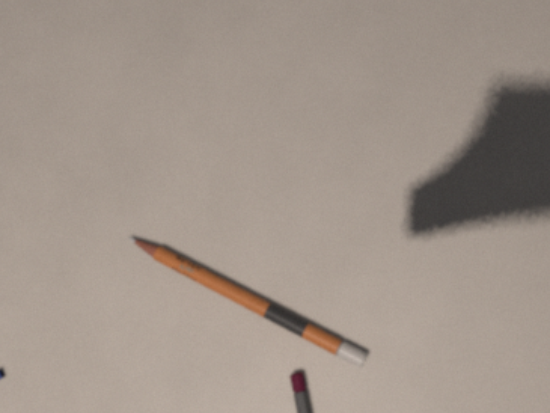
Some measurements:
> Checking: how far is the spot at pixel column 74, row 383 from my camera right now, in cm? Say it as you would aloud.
Thirty-nine centimetres.
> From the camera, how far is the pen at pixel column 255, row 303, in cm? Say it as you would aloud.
Thirty-seven centimetres.
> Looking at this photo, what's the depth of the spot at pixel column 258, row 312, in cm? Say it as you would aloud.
Thirty-seven centimetres.
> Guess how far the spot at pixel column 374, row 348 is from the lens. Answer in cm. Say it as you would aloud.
Thirty-six centimetres.
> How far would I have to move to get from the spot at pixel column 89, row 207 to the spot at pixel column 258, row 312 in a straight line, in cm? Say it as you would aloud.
Twelve centimetres.
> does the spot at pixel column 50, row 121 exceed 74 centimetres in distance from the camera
Nope.
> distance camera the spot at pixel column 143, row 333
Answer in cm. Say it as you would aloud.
Thirty-eight centimetres.
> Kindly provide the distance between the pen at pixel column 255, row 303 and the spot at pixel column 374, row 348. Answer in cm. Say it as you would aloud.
Six centimetres.
